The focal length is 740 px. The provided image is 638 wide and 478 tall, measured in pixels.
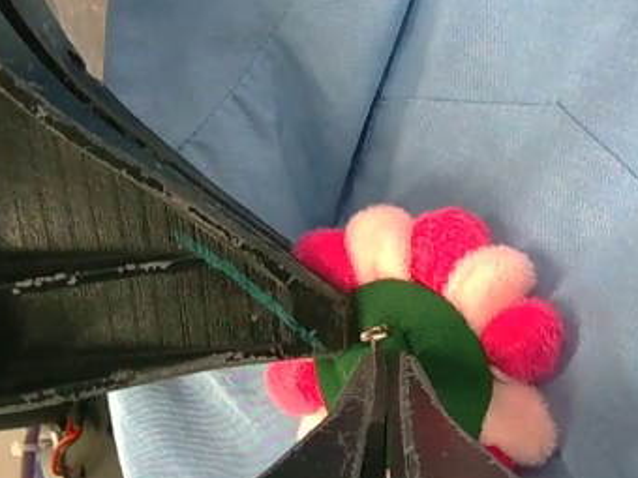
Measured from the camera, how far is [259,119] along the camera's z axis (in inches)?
7.38

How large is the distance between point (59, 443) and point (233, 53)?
0.718ft

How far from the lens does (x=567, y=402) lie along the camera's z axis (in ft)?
0.446

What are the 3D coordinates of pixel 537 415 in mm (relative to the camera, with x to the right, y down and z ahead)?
(42, 34, 137)

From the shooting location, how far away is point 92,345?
0.154 meters

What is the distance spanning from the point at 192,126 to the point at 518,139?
0.263 feet

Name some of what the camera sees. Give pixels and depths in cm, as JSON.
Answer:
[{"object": "brooch", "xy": [460, 267], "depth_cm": 14.3}]

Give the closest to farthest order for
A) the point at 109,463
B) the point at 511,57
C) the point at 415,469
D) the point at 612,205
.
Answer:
the point at 415,469 < the point at 612,205 < the point at 511,57 < the point at 109,463

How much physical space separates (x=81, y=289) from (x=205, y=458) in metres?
0.062

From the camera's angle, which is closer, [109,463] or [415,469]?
[415,469]

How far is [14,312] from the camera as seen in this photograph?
0.152 metres

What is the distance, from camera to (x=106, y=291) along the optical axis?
152mm

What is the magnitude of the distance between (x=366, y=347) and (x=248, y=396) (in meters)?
0.048

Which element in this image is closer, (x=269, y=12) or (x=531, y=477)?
(x=531, y=477)

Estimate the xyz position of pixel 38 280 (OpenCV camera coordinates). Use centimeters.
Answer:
(-5.4, 0.8, 14.9)

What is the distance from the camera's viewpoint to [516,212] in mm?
149

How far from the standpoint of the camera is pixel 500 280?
13.8cm

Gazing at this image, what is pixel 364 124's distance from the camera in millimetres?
194
